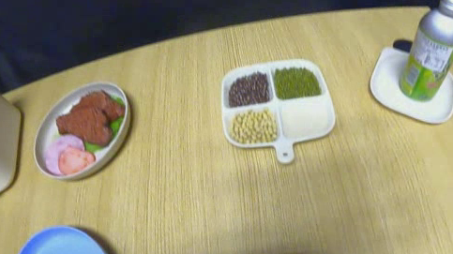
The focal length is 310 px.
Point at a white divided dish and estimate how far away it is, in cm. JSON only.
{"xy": [306, 117], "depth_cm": 42.1}
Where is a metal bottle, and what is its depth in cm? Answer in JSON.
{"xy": [439, 30], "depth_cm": 28.7}
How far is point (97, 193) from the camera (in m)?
0.424
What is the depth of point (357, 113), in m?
0.420
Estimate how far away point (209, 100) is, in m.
0.482
